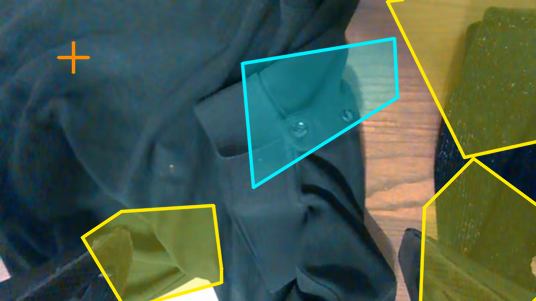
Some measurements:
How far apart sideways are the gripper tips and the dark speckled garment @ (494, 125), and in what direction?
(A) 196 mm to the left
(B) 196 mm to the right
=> B
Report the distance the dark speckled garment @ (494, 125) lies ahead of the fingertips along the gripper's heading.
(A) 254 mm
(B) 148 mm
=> B
